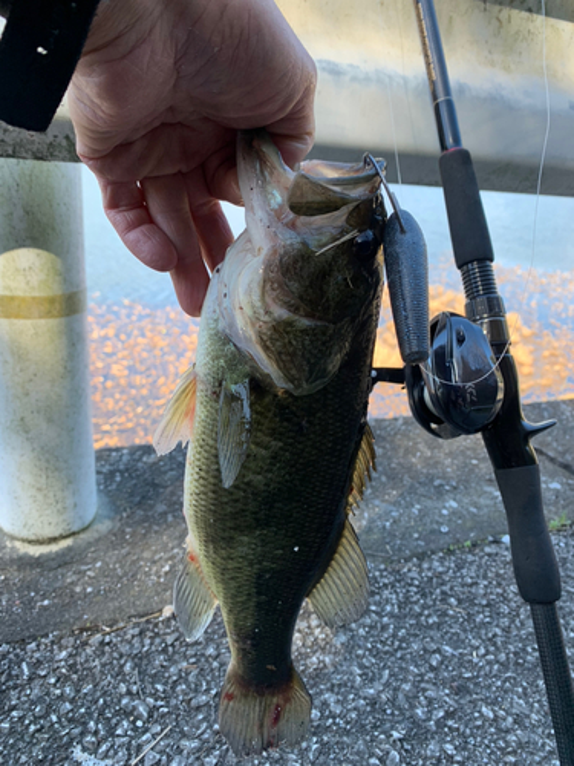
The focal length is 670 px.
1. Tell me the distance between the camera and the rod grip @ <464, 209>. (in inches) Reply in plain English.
The camera is 14.7 inches from the rod grip @ <464, 209>.
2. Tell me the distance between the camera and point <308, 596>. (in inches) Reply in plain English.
The camera is 13.2 inches from point <308, 596>.
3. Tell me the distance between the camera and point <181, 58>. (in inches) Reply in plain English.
The camera is 10.4 inches from point <181, 58>.
